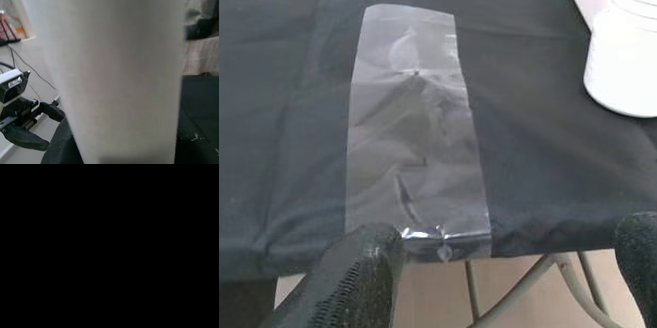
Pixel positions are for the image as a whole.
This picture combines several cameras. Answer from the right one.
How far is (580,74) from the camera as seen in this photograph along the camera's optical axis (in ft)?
0.88

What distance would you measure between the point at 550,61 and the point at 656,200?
12.2cm

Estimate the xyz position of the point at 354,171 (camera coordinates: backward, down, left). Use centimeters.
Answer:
(-21.8, 0.4, 4.0)

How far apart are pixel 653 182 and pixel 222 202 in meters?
0.20

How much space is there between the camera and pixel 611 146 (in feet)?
0.73

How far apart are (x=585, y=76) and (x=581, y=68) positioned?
0.65 inches

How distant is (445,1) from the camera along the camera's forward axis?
0.35 m

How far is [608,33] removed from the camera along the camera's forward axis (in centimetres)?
23.0

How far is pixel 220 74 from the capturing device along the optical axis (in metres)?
0.28

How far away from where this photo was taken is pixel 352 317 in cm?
7.0

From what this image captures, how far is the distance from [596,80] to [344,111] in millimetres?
145

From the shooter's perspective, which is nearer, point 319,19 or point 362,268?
point 362,268

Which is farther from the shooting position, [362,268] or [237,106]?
[237,106]

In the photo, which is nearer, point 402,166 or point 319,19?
point 402,166

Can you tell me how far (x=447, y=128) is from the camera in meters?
0.23

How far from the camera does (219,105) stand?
0.845 feet

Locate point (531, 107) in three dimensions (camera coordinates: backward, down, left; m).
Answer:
(-0.247, -0.032, -0.053)
